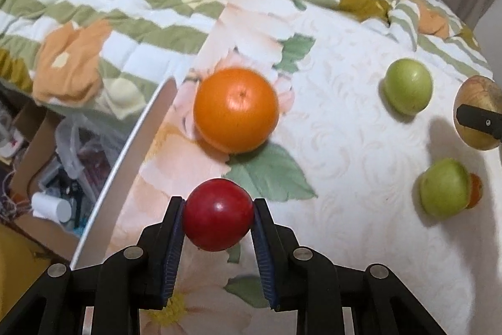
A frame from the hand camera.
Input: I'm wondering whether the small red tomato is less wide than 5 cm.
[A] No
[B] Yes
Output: B
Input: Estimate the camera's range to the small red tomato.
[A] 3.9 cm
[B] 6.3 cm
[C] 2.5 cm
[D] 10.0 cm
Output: D
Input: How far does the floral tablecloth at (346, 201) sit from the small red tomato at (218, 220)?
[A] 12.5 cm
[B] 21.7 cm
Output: A
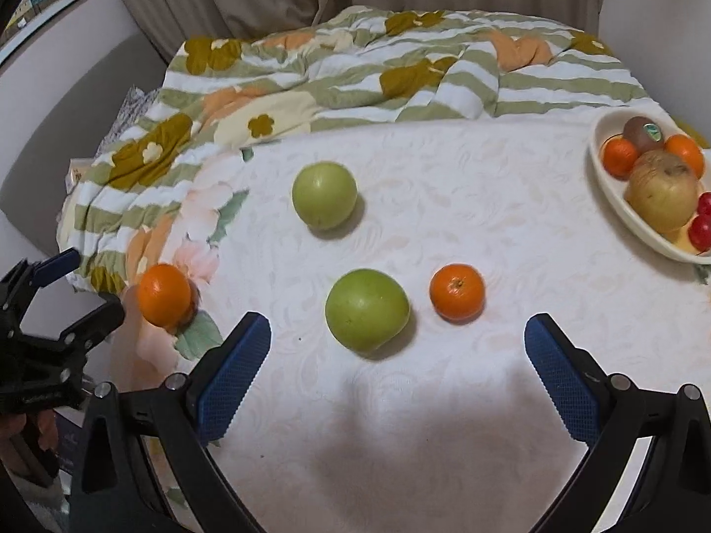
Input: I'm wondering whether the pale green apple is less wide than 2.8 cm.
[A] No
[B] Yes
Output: A
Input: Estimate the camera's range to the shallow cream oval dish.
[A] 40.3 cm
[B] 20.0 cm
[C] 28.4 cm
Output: B
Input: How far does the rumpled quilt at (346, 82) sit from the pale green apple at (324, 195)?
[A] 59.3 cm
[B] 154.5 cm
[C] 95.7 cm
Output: A
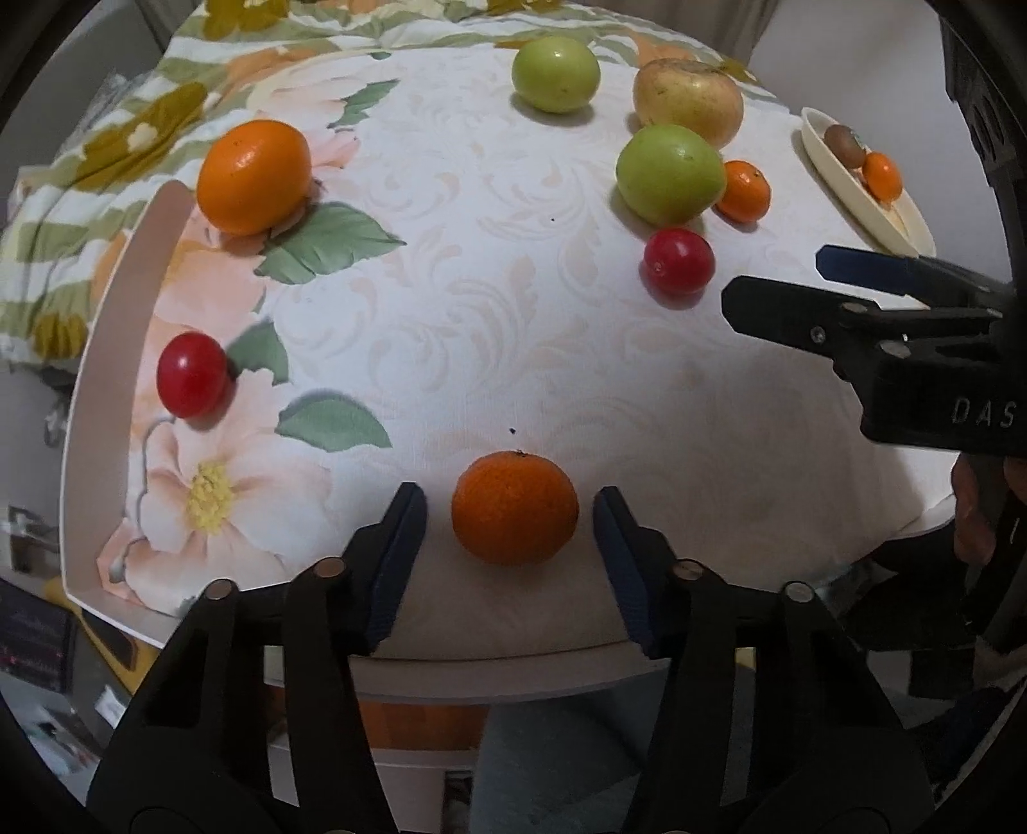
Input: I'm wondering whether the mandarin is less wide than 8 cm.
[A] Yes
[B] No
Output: A
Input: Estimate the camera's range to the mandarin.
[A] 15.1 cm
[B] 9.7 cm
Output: B
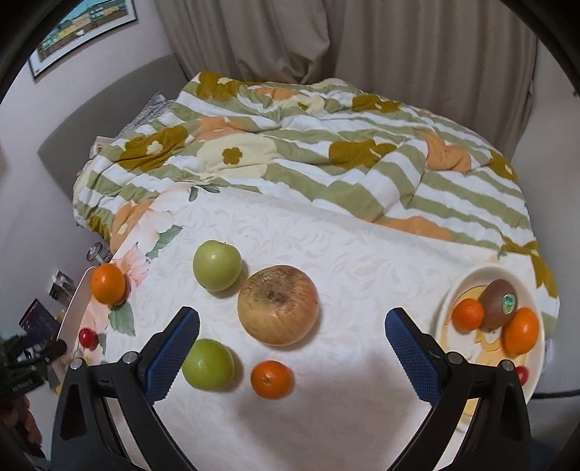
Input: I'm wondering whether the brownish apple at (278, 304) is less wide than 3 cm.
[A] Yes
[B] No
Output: B
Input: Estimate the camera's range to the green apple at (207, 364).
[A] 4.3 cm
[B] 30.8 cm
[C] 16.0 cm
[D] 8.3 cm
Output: C
